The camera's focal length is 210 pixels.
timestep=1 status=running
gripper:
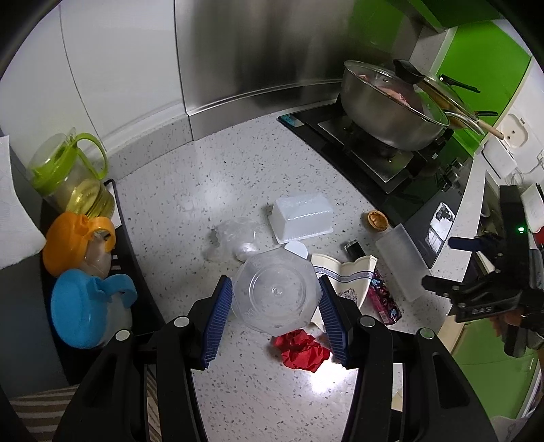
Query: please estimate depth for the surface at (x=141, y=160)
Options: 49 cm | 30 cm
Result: 30 cm
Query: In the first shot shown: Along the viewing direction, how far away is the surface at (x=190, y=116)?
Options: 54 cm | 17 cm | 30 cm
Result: 30 cm
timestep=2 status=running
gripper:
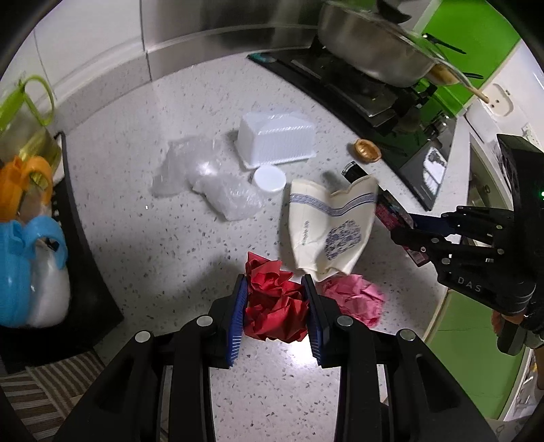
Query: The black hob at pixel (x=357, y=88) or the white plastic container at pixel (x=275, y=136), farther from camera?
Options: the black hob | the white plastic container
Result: the black hob
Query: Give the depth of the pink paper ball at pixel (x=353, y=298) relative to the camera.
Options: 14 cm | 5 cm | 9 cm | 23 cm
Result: 14 cm
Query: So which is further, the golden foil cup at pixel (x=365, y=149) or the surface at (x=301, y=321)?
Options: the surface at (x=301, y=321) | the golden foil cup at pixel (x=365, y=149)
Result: the golden foil cup at pixel (x=365, y=149)
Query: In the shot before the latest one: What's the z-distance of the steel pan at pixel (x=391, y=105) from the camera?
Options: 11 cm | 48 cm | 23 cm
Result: 23 cm
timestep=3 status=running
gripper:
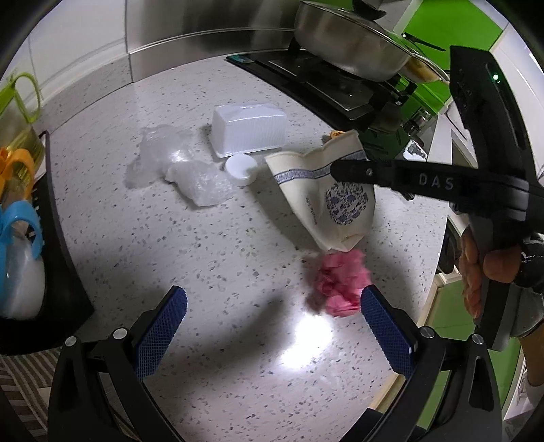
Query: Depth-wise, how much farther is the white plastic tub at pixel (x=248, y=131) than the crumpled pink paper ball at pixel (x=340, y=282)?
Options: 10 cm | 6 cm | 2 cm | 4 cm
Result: 4 cm
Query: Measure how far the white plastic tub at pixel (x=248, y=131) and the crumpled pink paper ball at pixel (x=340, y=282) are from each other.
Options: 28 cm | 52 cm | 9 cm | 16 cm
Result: 16 cm
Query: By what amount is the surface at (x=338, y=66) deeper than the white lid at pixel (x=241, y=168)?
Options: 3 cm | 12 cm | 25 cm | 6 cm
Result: 6 cm
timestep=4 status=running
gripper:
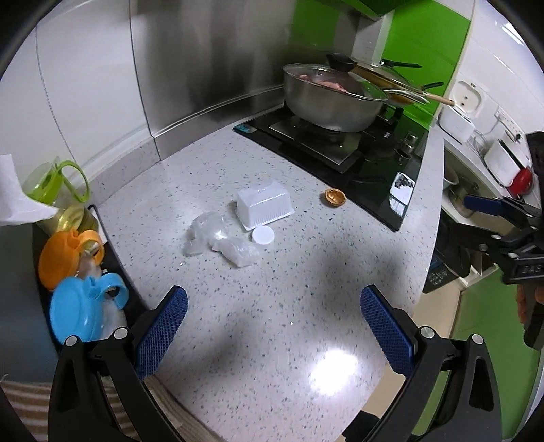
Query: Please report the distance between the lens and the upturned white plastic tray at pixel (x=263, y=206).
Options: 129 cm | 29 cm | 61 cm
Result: 29 cm
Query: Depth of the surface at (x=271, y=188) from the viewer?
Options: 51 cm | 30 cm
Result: 30 cm
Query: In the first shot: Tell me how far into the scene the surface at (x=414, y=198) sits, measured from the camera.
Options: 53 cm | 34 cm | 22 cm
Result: 34 cm
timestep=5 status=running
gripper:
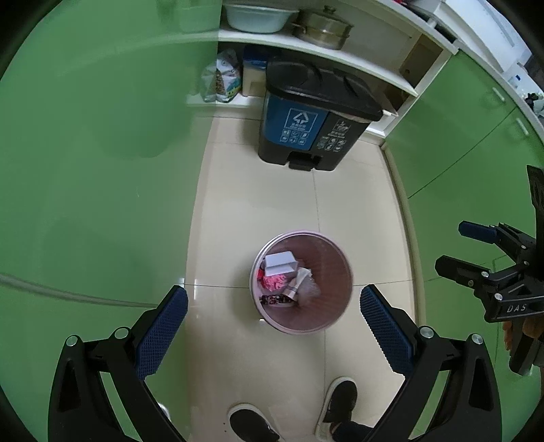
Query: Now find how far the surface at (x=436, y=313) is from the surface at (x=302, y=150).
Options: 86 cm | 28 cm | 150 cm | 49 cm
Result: 86 cm
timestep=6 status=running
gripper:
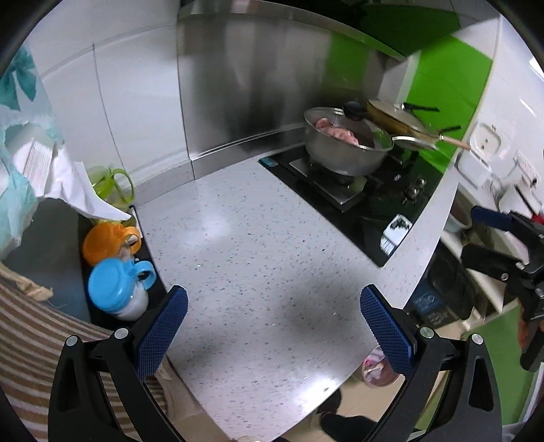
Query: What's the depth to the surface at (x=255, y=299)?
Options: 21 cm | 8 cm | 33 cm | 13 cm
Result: 33 cm
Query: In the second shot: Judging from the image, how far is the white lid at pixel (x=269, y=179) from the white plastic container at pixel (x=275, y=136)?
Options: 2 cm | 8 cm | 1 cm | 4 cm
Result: 4 cm
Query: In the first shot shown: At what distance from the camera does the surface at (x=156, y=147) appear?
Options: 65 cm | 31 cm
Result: 31 cm
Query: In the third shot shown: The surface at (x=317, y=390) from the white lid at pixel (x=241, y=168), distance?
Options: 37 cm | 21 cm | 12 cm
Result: 21 cm
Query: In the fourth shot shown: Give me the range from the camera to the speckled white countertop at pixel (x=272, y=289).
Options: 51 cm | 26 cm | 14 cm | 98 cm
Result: 26 cm
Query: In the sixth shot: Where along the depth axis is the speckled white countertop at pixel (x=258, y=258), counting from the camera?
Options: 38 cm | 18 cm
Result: 38 cm
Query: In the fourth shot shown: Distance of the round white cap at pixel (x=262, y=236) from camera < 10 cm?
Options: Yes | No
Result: No
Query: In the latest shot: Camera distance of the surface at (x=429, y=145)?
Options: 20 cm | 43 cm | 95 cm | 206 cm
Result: 43 cm
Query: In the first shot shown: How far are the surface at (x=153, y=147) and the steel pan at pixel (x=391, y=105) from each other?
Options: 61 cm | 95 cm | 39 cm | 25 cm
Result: 39 cm
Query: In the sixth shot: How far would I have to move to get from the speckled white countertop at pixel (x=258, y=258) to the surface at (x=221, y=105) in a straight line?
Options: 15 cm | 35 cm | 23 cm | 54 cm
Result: 35 cm
